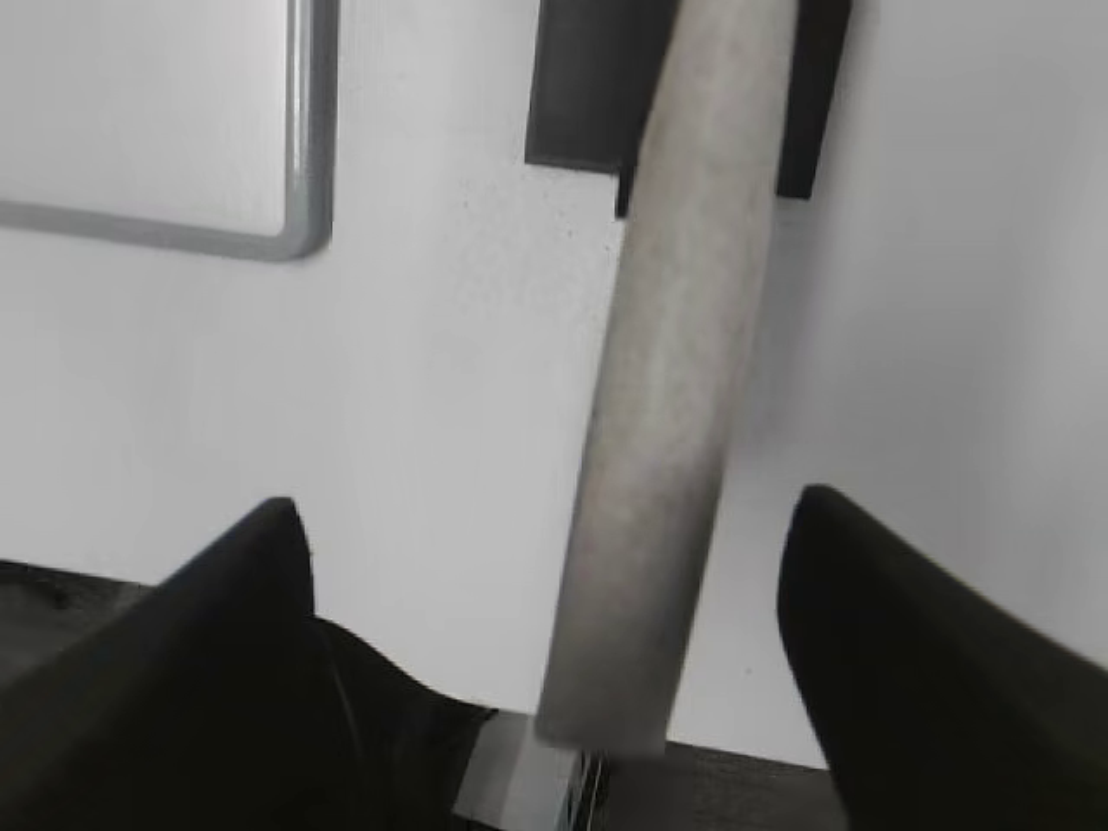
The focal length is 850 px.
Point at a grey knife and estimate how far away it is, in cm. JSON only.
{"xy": [684, 399], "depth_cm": 9.5}
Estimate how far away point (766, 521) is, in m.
0.27
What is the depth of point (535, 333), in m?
0.25
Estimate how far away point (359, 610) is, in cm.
29.2
